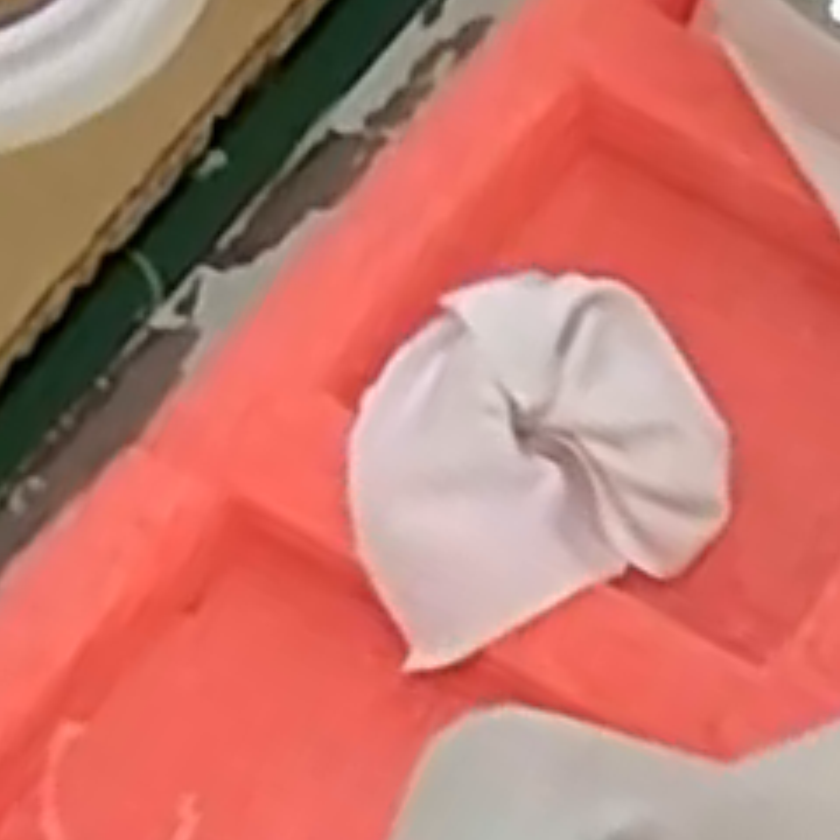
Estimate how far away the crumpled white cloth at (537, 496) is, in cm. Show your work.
Edges: (352, 547), (714, 401)
Real span: about 4.6 cm
Apparent span = sqrt((714 - 352)^2 + (547 - 401)^2) = 390 px
Focal length: about 2120 px
Distance from the camera = focal length * real span / apparent span = 2120 * 4.6 / 390 = 25.0 cm
